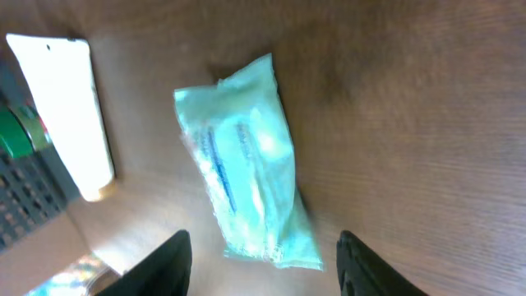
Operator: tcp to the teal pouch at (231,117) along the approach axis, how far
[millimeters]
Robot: 65 millimeters forward.
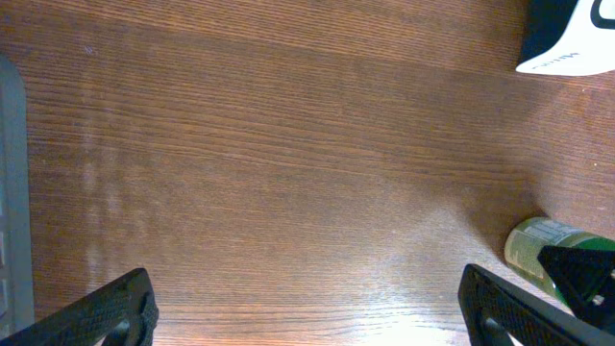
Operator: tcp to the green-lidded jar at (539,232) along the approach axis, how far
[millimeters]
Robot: 168 millimeters forward.
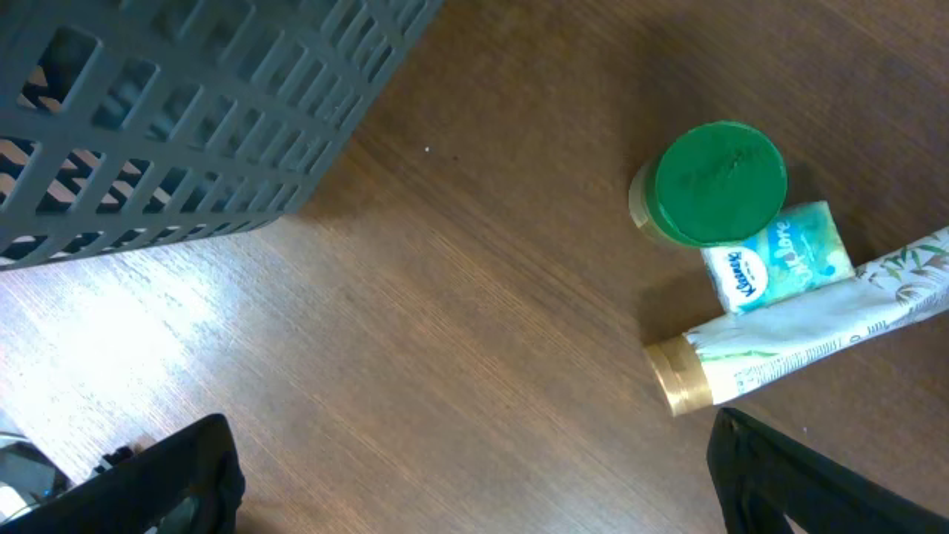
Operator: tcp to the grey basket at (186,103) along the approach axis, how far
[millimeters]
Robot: 124 millimeters forward.
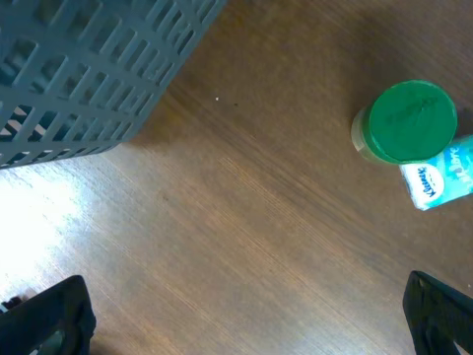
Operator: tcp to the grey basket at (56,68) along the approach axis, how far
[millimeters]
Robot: 125 millimeters forward.
